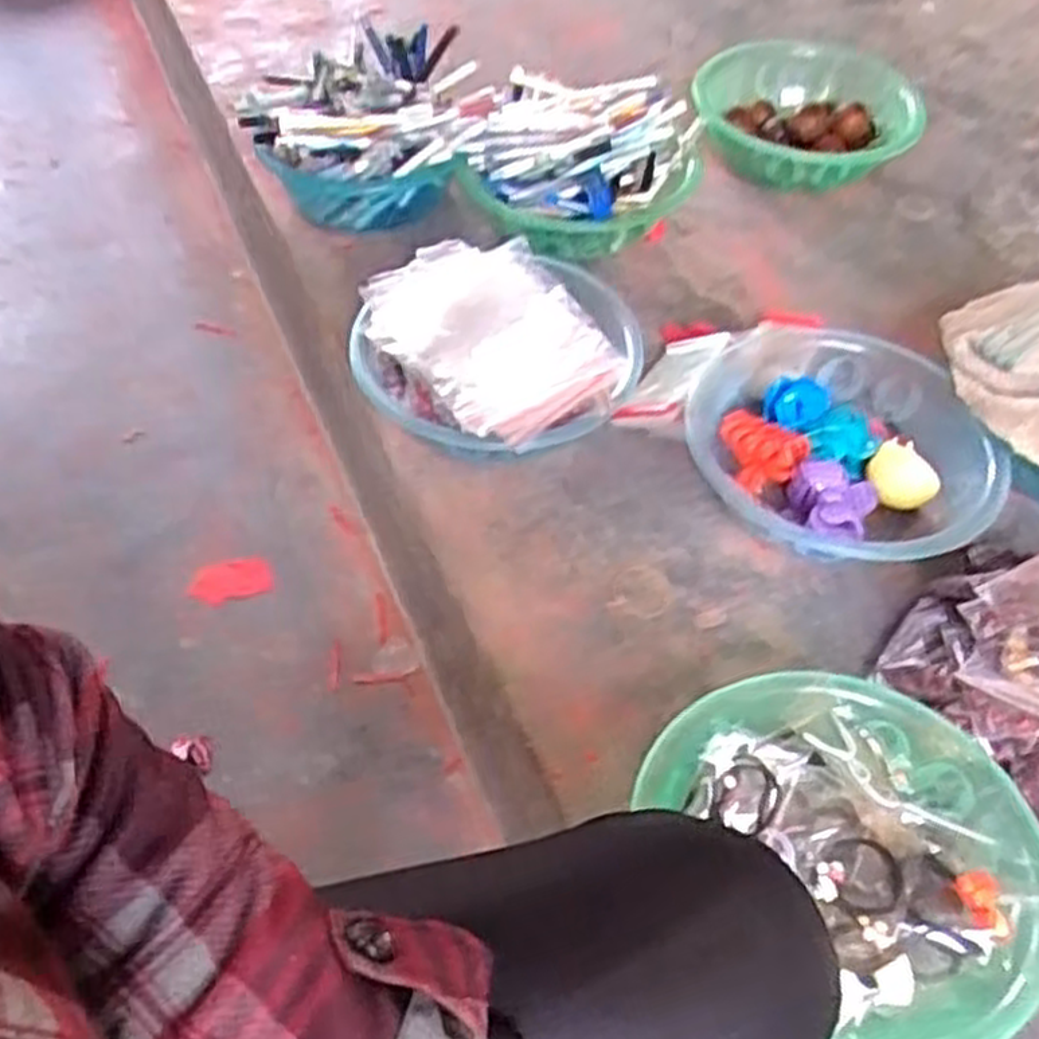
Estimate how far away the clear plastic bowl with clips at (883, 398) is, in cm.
79.9
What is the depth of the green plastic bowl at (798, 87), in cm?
106.3
